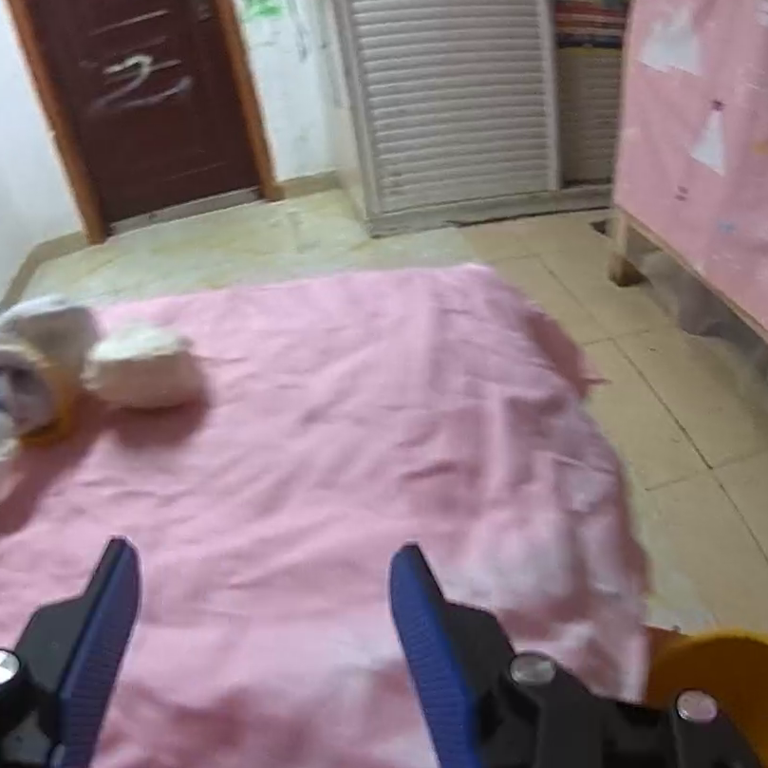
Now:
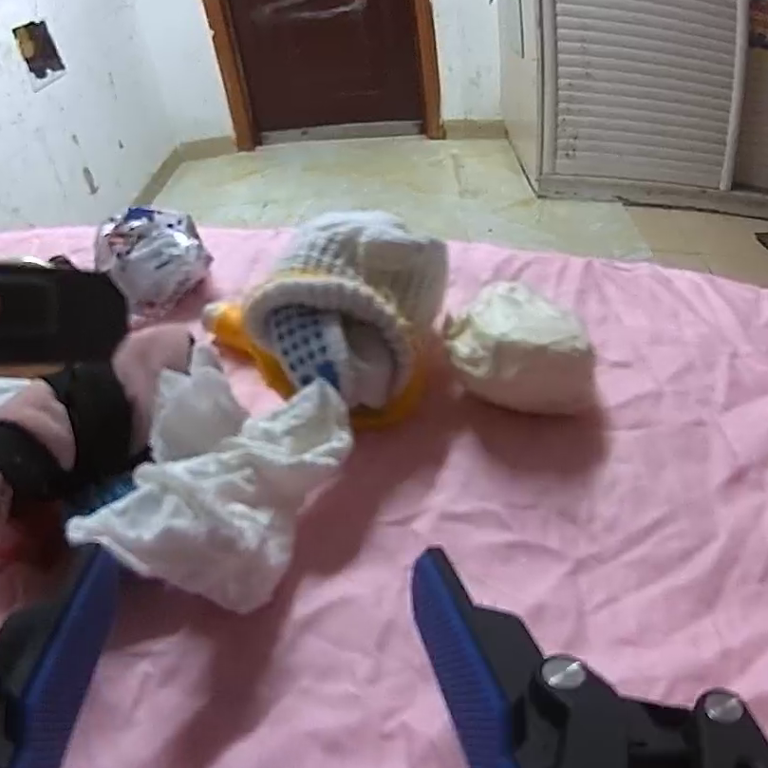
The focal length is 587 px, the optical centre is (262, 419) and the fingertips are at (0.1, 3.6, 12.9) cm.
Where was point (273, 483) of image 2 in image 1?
out of view
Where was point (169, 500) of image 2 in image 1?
out of view
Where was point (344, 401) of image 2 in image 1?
[13, 422]
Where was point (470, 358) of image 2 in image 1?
[87, 378]
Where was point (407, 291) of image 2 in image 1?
[52, 344]
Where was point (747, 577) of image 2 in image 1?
[310, 486]
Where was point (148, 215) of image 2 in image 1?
out of view
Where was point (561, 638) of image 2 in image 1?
[146, 544]
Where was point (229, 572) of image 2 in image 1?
out of view
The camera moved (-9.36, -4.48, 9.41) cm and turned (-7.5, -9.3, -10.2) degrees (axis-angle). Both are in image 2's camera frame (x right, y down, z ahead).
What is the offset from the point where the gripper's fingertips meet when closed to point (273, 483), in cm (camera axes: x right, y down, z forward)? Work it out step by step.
In image 1: out of view, so can't triangulate
Depth by eye ≈ 16.1 cm
Right of the camera = (x − centre x) × depth ÷ focal length = (273 − 262) × 16.1 ÷ 587 = 0.3 cm
Down from the camera = (y − centre y) × depth ÷ focal length = (483 − 419) × 16.1 ÷ 587 = 1.8 cm
From the fingertips = (right, down, depth) − fingertips = (0.3, 1.8, 16.1) − (0.1, 3.6, 12.9) = (0.2, -1.8, 3.2) cm
Between the fingers? no
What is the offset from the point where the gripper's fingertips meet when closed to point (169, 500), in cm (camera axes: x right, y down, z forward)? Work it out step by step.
In image 1: out of view, so can't triangulate
Depth by eye ≈ 13.9 cm
Right of the camera = (x − centre x) × depth ÷ focal length = (169 − 262) × 13.9 ÷ 587 = -2.2 cm
Down from the camera = (y − centre y) × depth ÷ focal length = (500 − 419) × 13.9 ÷ 587 = 1.9 cm
From the fingertips = (right, down, depth) − fingertips = (-2.2, 1.9, 13.9) − (0.1, 3.6, 12.9) = (-2.3, -1.7, 1.0) cm
Between the fingers? maybe
